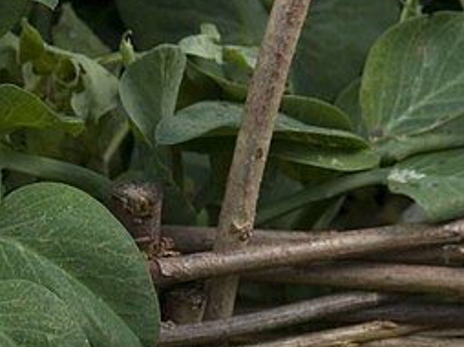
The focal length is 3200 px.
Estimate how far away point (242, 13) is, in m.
0.844
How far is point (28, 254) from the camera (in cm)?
72.3
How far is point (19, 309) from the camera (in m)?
0.713
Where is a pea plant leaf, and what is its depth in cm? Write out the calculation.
Location: (75, 265)
Endpoints: (0, 203), (156, 335)
Size in the image = √((156 - 0)² + (335 - 203)²) = 204 px
Real size ≈ 4.6 cm
Distance = focal length · real size / size in the image = 3200 · 4.6 / 204 = 72.2 cm
